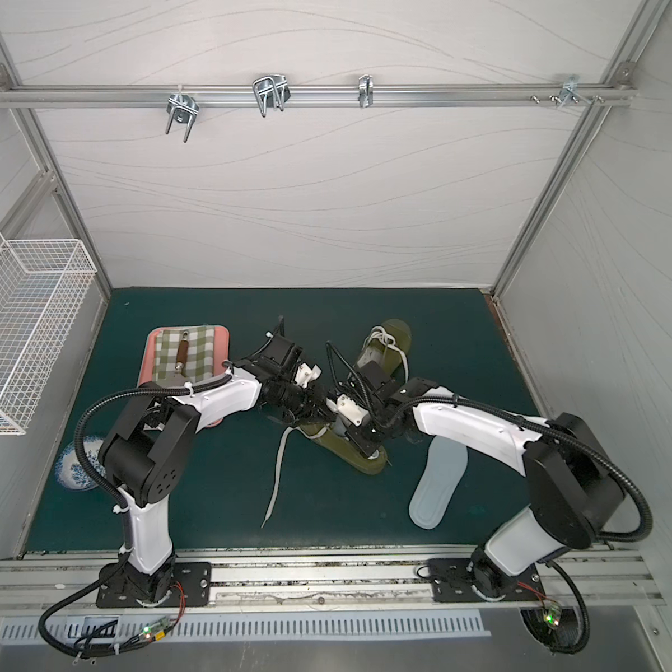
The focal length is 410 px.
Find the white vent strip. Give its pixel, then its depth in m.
(351, 627), 0.713 m
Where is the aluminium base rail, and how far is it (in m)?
(630, 580), 0.773 m
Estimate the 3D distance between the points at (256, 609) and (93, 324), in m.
0.85
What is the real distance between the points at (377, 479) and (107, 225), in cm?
91.2
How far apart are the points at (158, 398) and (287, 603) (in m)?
0.48
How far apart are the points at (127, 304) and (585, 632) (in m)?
1.25
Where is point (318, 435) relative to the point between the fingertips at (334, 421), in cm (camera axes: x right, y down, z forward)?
-3.3, 3.2, 0.5
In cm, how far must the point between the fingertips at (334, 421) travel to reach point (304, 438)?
8.2
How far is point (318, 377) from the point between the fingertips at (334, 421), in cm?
9.9
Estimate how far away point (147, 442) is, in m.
0.52
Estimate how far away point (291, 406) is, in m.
0.80
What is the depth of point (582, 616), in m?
0.72
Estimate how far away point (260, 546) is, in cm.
81.7
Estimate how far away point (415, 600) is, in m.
0.75
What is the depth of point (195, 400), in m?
0.55
